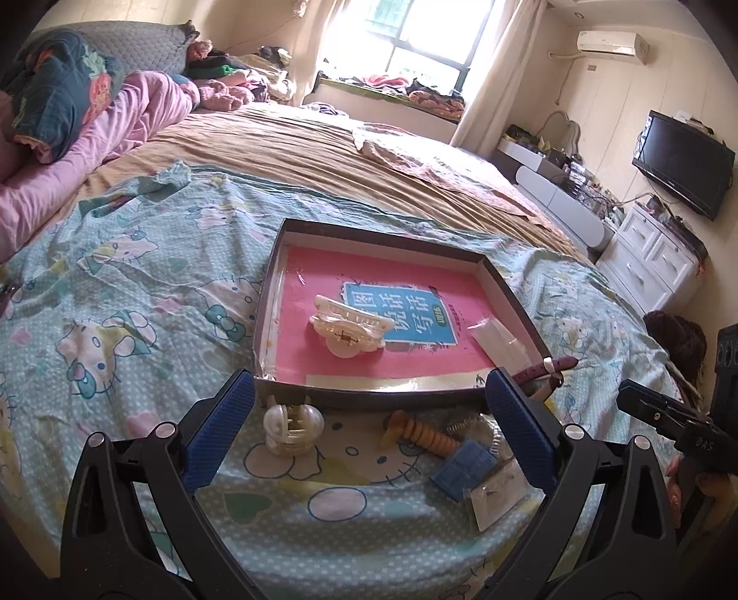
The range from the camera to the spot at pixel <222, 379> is 7.6 inches.
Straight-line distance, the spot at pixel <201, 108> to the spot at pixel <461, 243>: 55.4 inches.
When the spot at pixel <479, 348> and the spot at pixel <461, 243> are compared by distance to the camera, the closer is the spot at pixel <479, 348>.
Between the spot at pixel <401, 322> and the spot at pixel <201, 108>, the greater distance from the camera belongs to the spot at pixel <201, 108>.
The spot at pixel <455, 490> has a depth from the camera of 6.1 inches.
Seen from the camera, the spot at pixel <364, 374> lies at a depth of 9.5 inches.
